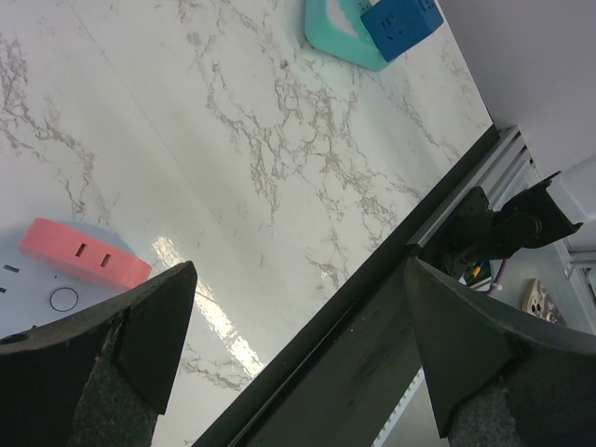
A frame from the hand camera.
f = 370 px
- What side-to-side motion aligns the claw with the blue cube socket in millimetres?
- Right: 104 millimeters.
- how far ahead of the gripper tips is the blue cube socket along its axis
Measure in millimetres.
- 333 millimeters.
